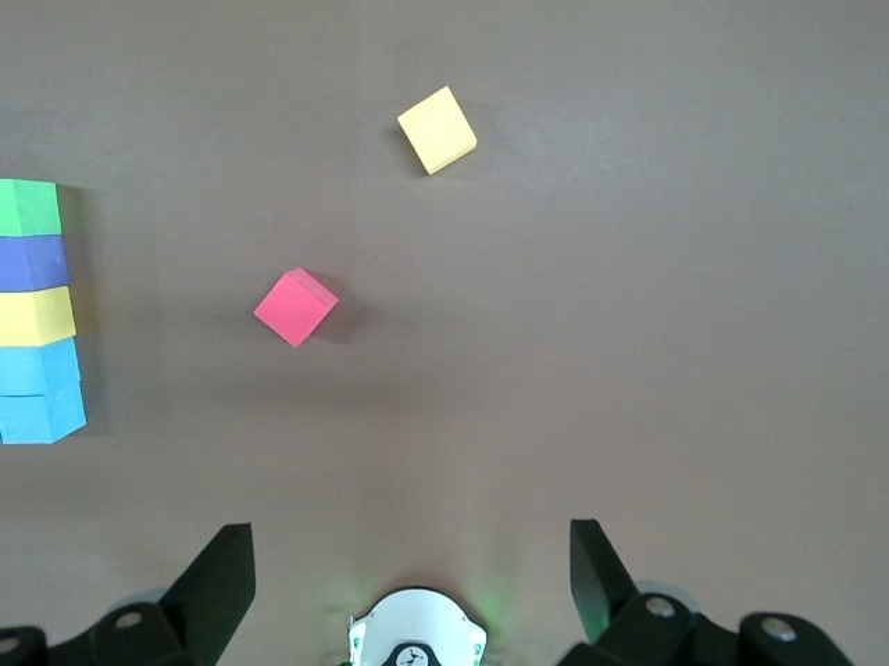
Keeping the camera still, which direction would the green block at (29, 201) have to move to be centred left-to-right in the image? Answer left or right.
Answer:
Right.
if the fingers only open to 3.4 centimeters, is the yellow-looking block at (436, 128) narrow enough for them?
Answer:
No.
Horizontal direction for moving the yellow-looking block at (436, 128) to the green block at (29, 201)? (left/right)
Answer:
Left.
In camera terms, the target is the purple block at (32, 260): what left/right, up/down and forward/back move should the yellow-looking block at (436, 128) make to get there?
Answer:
45.2 centimeters left, 12.8 centimeters down and 4.4 centimeters forward.
